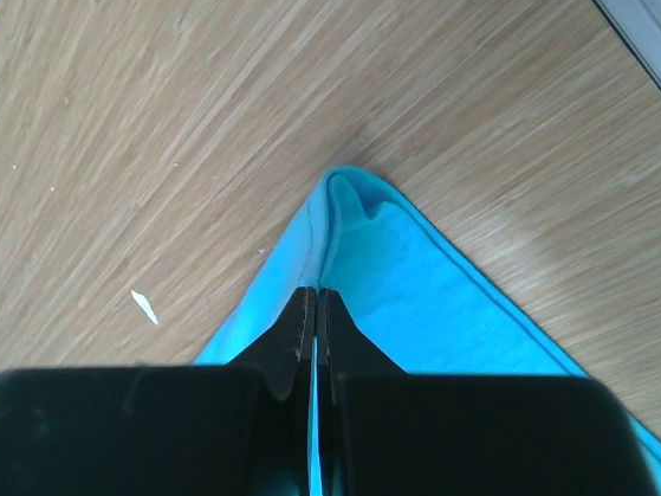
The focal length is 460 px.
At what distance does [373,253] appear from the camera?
222 mm

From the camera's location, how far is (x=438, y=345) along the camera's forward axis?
0.230 meters

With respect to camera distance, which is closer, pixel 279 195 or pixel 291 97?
pixel 291 97

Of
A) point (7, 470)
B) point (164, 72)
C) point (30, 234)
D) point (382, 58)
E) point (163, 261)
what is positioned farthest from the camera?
point (30, 234)

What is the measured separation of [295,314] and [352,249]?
4.49 inches

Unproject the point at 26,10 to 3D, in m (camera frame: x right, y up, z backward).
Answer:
(-0.173, 0.136, -0.257)

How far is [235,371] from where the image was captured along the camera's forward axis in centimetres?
3.7

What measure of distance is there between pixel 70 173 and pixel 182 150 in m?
0.100

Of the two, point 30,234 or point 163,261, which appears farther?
point 30,234

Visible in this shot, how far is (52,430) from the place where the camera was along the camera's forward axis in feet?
0.105

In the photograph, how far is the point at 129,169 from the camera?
0.273 meters

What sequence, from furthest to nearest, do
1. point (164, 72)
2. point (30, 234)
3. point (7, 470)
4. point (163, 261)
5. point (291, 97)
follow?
point (30, 234) → point (163, 261) → point (164, 72) → point (291, 97) → point (7, 470)

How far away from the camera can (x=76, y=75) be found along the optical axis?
26.1cm

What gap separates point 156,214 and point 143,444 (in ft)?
0.873

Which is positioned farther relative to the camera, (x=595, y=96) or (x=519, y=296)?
(x=519, y=296)

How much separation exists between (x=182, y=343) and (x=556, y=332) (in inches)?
9.15

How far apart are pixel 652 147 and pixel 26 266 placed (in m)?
0.411

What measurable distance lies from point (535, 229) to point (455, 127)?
0.175ft

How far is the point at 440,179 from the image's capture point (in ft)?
0.653

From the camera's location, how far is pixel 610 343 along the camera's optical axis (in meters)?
0.198

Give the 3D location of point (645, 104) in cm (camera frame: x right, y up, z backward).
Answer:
(10.9, 5.0, -15.9)

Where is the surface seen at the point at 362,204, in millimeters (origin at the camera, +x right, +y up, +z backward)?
(15, 20, -216)

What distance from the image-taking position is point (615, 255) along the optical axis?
0.183 meters
